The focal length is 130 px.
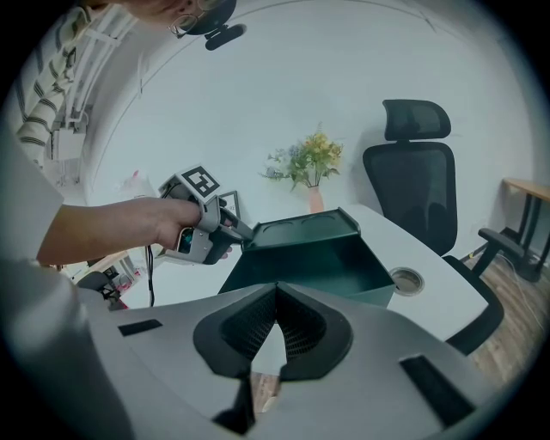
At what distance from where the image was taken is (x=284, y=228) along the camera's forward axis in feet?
1.059

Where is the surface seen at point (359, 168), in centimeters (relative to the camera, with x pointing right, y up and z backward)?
(38.6, 23.2, -51.5)

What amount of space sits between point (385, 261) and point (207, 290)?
396 mm

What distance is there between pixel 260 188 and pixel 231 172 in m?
0.180

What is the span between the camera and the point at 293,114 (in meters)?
0.492

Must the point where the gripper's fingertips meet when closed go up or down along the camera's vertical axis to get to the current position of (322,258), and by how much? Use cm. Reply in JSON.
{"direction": "down", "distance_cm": 2.4}

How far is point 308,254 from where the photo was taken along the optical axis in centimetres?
24.6

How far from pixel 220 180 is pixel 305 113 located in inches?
21.13

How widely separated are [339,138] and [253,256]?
23.33 inches

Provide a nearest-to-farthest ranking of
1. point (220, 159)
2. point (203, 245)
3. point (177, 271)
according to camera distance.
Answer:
point (203, 245) → point (177, 271) → point (220, 159)

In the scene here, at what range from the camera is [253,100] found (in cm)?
49.1

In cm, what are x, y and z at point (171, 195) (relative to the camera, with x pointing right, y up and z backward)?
(-17.5, 4.0, -18.2)

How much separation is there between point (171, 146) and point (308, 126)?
2.717 ft

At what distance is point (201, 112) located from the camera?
54.2cm

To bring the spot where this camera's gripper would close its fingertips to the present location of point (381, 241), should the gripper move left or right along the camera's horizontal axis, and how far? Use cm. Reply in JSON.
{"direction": "right", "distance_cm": 26.5}

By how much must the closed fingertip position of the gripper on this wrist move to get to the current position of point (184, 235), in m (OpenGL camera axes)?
(-0.125, 0.030, -0.058)

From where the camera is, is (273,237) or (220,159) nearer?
(273,237)

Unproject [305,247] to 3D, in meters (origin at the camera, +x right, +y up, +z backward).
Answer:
(0.057, -0.054, -0.242)

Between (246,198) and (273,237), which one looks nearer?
(273,237)

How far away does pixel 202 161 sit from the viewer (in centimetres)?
64.2

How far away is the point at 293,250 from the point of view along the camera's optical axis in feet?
0.817

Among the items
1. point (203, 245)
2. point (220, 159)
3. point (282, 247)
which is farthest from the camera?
point (220, 159)

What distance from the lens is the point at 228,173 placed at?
63.9cm

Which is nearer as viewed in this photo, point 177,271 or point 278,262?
point 278,262

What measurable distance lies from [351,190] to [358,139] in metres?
0.238

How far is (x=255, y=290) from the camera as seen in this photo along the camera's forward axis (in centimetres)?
9.2

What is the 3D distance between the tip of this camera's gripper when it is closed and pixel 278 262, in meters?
0.162
